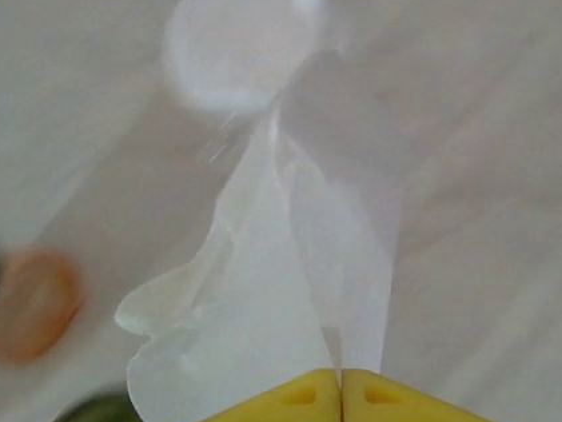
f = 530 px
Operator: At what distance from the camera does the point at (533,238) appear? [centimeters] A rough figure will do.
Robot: 38 cm.
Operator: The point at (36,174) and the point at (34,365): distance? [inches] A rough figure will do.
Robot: 8 in.
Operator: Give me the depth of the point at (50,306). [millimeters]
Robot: 444 mm.
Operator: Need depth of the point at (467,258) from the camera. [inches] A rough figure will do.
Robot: 15 in.
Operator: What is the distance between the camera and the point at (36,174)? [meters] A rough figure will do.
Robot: 0.56 m.
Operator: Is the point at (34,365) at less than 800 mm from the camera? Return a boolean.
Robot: True
